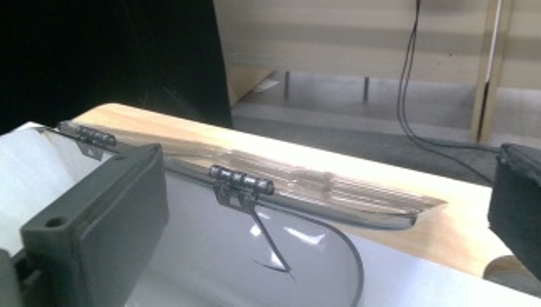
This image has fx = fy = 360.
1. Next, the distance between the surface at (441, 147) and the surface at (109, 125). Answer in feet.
The distance is about 4.1 feet.
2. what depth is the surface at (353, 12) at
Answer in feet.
4.1 feet.
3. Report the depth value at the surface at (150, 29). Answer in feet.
The surface at (150, 29) sits about 4.5 feet away.
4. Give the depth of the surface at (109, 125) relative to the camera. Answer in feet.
1.6 feet.
